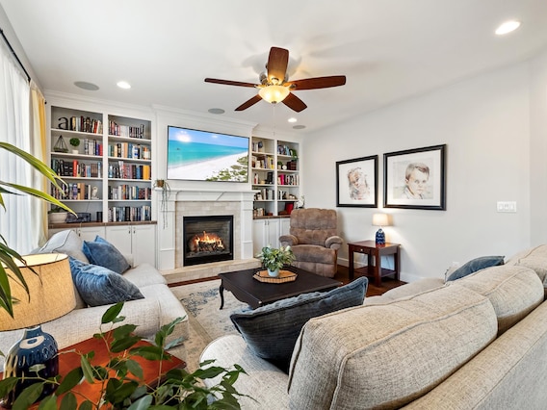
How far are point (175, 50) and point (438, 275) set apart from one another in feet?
13.2

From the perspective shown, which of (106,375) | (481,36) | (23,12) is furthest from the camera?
(481,36)

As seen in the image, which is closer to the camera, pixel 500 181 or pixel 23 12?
pixel 23 12

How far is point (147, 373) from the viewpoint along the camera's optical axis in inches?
36.8

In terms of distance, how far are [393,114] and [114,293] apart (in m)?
4.14

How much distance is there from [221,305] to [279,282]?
32.7 inches

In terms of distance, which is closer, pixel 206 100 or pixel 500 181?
pixel 500 181

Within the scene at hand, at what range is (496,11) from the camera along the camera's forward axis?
6.82 ft

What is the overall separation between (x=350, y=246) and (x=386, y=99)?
85.3 inches

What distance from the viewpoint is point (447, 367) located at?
664 mm

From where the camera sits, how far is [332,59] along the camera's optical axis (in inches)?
106

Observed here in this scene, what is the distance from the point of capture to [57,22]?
2.06 m

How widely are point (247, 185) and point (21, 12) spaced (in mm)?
3447

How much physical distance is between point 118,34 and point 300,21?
154cm

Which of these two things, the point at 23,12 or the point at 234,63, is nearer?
the point at 23,12

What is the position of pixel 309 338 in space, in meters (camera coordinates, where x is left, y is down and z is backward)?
(-0.08, 0.31, -0.64)

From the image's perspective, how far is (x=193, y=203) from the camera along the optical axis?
432 centimetres

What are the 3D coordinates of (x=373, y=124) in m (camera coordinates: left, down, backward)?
(-1.57, -1.28, -4.32)

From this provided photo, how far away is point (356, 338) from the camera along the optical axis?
23.2 inches

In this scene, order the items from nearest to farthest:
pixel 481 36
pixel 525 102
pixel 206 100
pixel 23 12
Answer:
pixel 23 12 → pixel 481 36 → pixel 525 102 → pixel 206 100

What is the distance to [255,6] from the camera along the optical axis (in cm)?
196

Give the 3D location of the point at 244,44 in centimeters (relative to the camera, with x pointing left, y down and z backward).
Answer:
(27, -146, -242)

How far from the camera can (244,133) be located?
478cm
